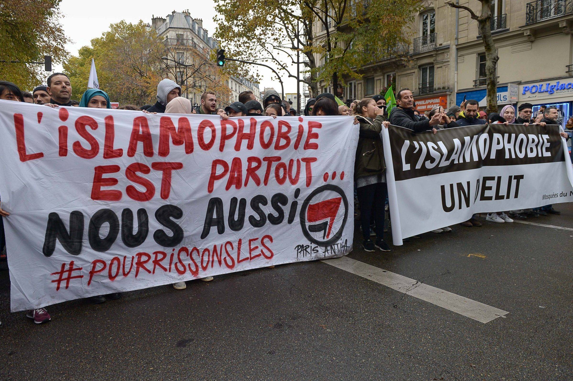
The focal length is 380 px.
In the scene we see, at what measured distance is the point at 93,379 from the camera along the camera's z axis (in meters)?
2.24

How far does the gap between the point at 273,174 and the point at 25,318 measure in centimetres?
255

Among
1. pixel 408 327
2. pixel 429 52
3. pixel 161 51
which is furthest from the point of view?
pixel 161 51

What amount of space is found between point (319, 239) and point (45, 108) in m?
2.95

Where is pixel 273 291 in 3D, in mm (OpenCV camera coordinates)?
(-117, 913, 3476)

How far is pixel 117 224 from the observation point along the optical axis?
133 inches

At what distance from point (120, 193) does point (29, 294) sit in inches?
40.9

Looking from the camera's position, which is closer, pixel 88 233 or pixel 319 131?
pixel 88 233

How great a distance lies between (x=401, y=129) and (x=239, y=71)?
17.0 m

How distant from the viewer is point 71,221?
3189mm

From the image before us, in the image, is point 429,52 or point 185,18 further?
point 185,18

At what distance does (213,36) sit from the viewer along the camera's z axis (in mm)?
18403

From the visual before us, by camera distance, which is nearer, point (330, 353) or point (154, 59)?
point (330, 353)

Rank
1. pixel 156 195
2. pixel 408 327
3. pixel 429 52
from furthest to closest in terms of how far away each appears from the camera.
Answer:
pixel 429 52 → pixel 156 195 → pixel 408 327

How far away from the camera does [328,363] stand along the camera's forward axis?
2.36 meters

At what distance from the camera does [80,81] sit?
49.1m

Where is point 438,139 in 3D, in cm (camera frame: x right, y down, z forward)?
(210, -70, 531)

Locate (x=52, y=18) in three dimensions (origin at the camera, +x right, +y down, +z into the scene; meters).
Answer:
(-9.78, -7.20, 15.85)

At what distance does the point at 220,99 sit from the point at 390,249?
2905 cm

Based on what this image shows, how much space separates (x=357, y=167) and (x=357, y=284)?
1601 mm

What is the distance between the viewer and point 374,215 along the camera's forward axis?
491cm

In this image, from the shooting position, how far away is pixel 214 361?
2.40m

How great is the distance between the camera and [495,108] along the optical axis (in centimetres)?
1251
